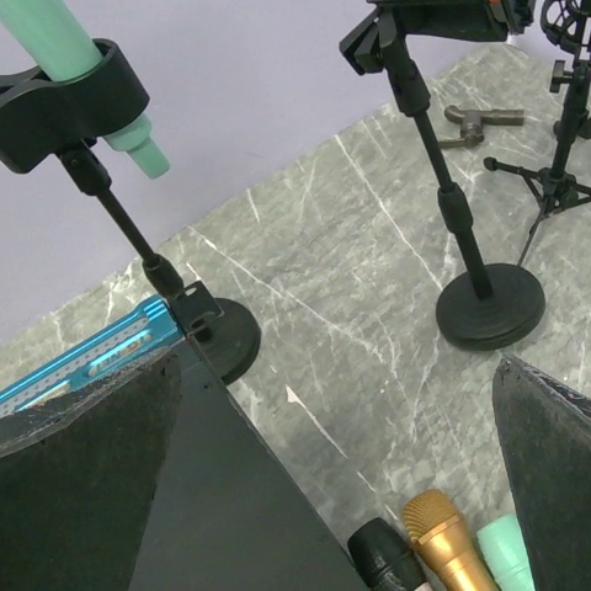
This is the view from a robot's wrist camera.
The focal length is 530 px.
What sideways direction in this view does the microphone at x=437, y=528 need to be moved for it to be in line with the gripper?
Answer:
left
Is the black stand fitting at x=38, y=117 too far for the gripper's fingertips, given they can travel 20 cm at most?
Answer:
Yes
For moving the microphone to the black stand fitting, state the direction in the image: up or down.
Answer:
up
